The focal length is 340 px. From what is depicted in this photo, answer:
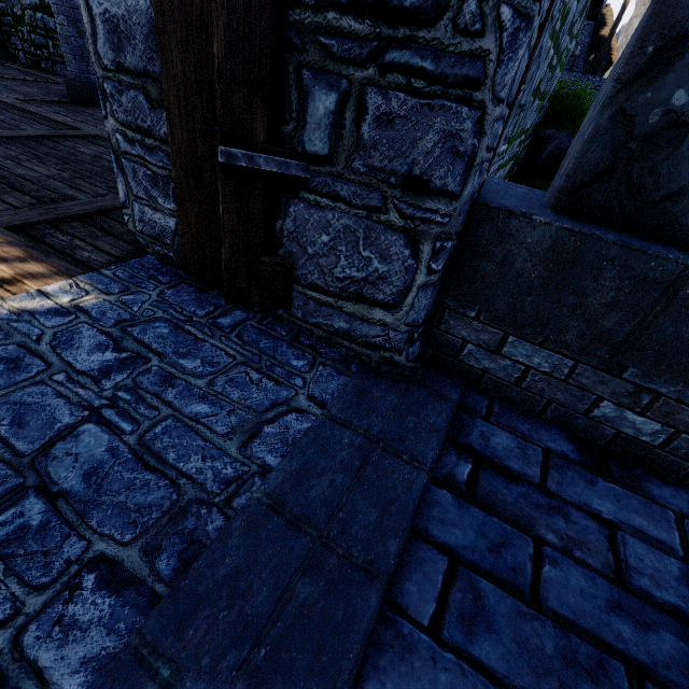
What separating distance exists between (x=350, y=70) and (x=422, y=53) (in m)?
0.30

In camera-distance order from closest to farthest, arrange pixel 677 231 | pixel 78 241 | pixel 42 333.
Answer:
pixel 677 231 < pixel 42 333 < pixel 78 241

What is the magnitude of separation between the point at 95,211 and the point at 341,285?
2.85 metres

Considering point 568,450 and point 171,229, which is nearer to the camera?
point 568,450

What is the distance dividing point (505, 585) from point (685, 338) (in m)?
1.36

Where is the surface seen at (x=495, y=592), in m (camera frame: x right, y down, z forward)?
(0.56, 0.92, 1.27)

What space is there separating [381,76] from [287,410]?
4.99 feet

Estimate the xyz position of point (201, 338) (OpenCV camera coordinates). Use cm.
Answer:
(-86, -4, 207)

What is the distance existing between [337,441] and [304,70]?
1.68 m

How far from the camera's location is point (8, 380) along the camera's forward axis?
63.0 inches

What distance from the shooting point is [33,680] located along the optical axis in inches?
35.2

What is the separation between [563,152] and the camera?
6.67 metres

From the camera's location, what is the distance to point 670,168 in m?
1.54

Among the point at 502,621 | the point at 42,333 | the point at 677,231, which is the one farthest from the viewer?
the point at 42,333

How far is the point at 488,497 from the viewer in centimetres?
161

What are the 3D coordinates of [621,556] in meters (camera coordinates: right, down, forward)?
(1.20, 0.92, 1.49)

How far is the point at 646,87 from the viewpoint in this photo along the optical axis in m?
1.46

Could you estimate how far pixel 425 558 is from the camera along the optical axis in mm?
1337

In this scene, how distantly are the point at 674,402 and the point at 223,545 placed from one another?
218 cm

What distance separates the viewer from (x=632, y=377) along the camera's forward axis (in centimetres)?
176

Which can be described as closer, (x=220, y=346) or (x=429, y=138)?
(x=429, y=138)

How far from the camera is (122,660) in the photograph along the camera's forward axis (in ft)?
3.10

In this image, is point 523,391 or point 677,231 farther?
point 523,391
